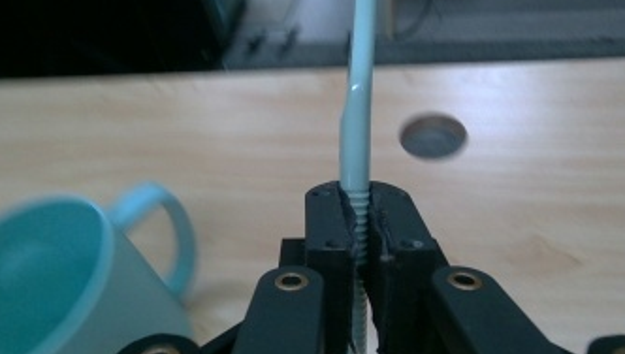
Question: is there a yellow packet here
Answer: No.

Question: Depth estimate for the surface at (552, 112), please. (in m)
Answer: 0.295 meters.

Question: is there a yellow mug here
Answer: No.

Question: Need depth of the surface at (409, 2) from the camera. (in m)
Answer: 1.634 meters.

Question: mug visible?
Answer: Yes.

